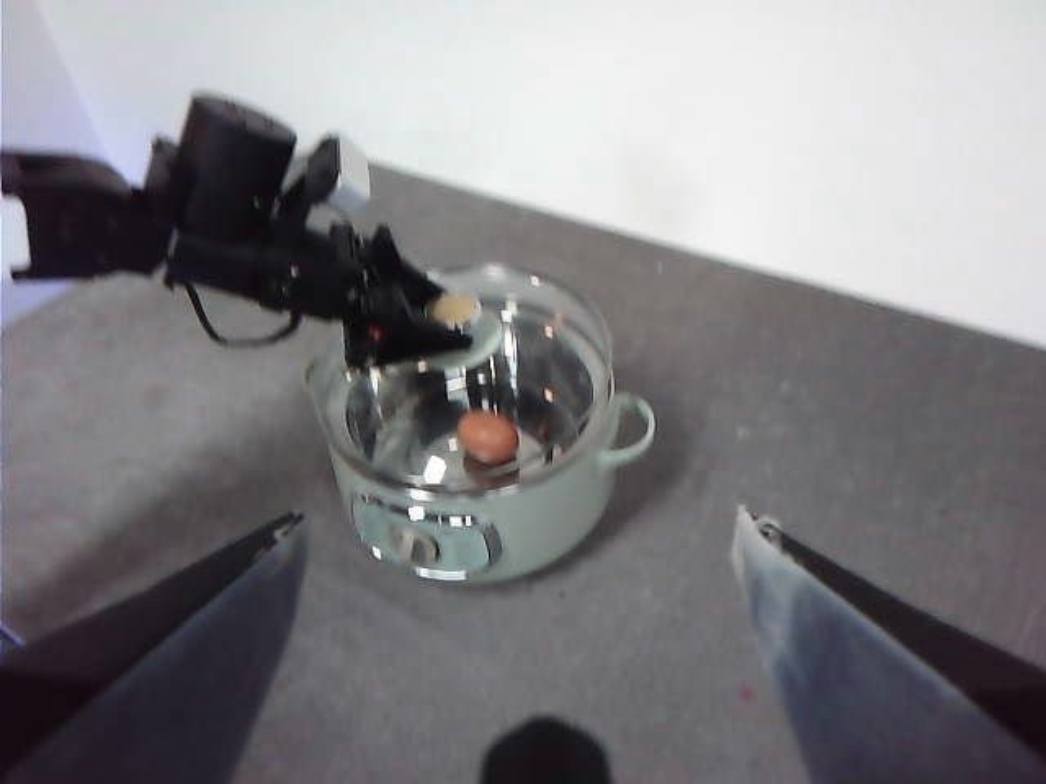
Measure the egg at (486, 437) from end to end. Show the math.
True span ≈ 5.2 cm
Opposite edges: (458, 437), (518, 437)
Apparent span = 518 - 458 = 60 px
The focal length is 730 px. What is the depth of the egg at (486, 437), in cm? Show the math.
Distance from the camera = focal length × true span / apparent span = 730 × 5.2 / 60 = 63.3 cm
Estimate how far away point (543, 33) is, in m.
0.87
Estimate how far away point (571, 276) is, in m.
0.92
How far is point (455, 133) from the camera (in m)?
1.03
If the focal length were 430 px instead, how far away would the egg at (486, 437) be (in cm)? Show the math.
Distance from the camera = focal length × true span / apparent span = 430 × 5.2 / 60 = 37.3 cm
